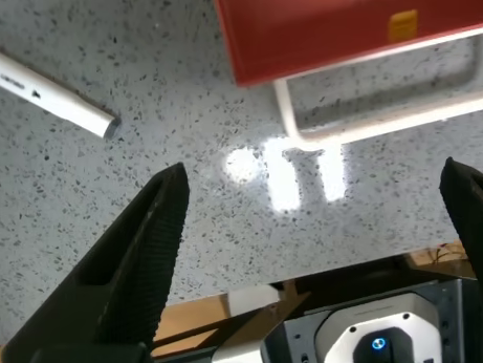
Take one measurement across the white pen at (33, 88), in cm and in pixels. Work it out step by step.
Real size ≈ 1.6 cm
Edge pixels: (27, 100), (40, 75)
Apparent size = √((40 - 27)² + (100 - 75)²) = 28 px
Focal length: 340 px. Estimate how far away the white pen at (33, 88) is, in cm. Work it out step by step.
Depth = focal length · real size / apparent size = 340 · 1.6 / 28 = 19.4 cm
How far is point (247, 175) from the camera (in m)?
0.246
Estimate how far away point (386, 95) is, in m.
0.237
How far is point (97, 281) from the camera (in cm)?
7.5
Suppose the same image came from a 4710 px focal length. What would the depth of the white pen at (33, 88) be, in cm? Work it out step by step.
Depth = focal length · real size / apparent size = 4710 · 1.6 / 28 = 269.1 cm
